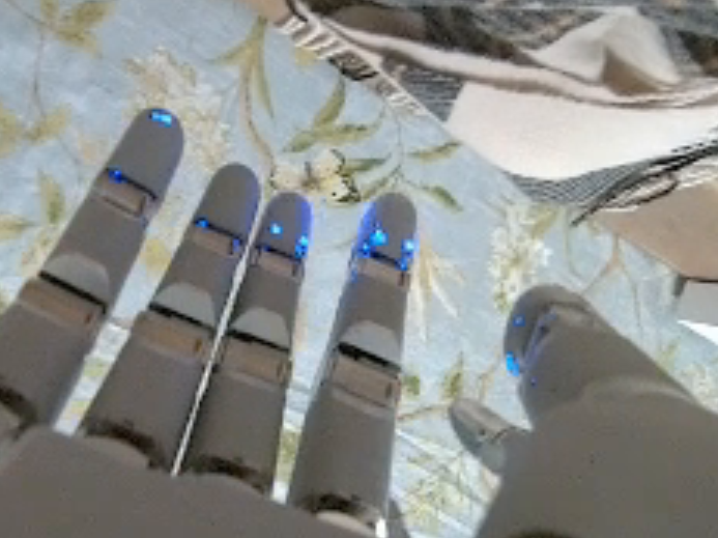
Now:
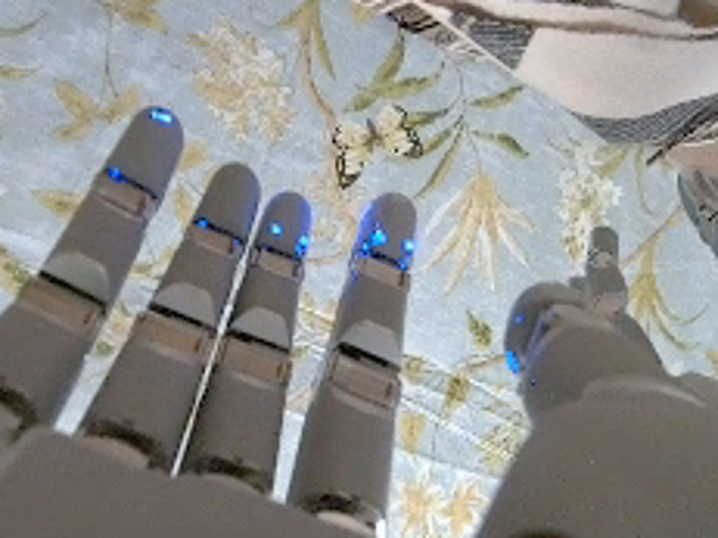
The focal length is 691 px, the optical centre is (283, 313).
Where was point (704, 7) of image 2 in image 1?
[626, 76]
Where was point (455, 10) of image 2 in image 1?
[385, 57]
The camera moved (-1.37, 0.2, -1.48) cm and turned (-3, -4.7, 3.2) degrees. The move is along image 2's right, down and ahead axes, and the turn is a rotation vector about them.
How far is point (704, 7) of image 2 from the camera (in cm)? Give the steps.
In image 1: (626, 76)
Lens distortion: small, but non-square pixels can throw off triangulation
Depth by eye ≈ 31.0 cm
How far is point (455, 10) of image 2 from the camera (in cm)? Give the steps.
In image 1: (385, 57)
Lens distortion: small, but non-square pixels can throw off triangulation
Depth by eye ≈ 31.6 cm
